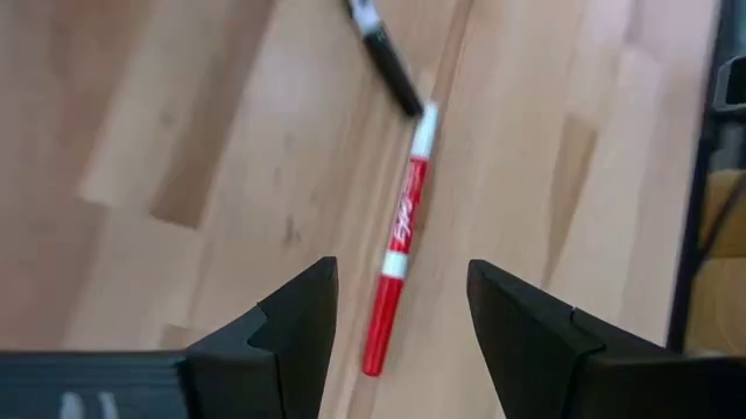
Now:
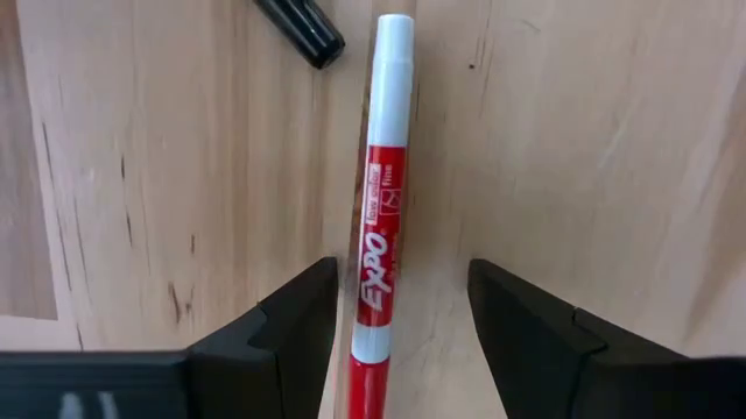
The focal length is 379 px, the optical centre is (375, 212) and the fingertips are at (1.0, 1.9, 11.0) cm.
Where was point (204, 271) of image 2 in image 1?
[315, 213]
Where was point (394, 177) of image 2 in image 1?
[421, 171]
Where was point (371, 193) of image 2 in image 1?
[408, 176]
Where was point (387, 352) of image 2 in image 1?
[405, 274]
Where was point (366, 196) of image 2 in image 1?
[406, 177]
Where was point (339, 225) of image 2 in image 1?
[397, 192]
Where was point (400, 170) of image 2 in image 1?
[424, 169]
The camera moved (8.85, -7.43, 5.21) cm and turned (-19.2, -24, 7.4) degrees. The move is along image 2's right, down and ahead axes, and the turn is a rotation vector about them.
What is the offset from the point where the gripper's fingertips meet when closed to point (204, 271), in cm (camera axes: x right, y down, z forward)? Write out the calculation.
Match in image 1: (315, 213)
Lens distortion: small
Corrected for the turn = (315, 213) rotated by (19.2, 24, -7.4) degrees = (471, 76)
Parallax in x = 471 - 204 = 267 px
Pixels from centre = 471 - 375 = 96 px
Depth = (focal length · move right - pixels from centre · move ahead) / parallax = (379 · 8.85 - 96 · 5.21) / 267 = (3354.15 - 500.16) / 267 = 2853.99 / 267 = 10.7 cm
Right of the camera = (x - centre x) · depth / focal length = (204 - 375) · 10.7 / 379 = -4.8 cm
Down from the camera = (y - centre y) · depth / focal length = (271 - 212) · 10.7 / 379 = 1.7 cm
From the fingertips = (right, down, depth) - fingertips = (-4.8, 1.7, 10.7) - (1.0, 1.9, 11.0) = (-5.8, -0.2, -0.3) cm
Is that point where the fingertips would close? no
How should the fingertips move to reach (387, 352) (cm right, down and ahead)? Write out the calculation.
Match in image 1: (405, 274)
Lens distortion: small
Corrected for the turn = (405, 274) rotated by (19.2, 24, -7.4) degrees = (583, 127)
Parallax in y = 127 - 352 = -225 px
Pixels from centre = 127 - 212 = -85 px
Depth = (focal length · move down - pixels from centre · move ahead) / parallax = (379 · (-7.43) - (-85) · 5.21) / (-225) = (-2815.97 - (-442.85)) / (-225) = -2373.12 / (-225) = 10.5 cm
Right of the camera = (x - centre x) · depth / focal length = (387 - 375) · 10.5 / 379 = 0.3 cm
Down from the camera = (y - centre y) · depth / focal length = (352 - 212) · 10.5 / 379 = 3.9 cm
From the fingertips = (right, down, depth) - fingertips = (0.3, 3.9, 10.5) - (1.0, 1.9, 11.0) = (-0.7, 2.0, -0.5) cm
Is that point where the fingertips would close? maybe
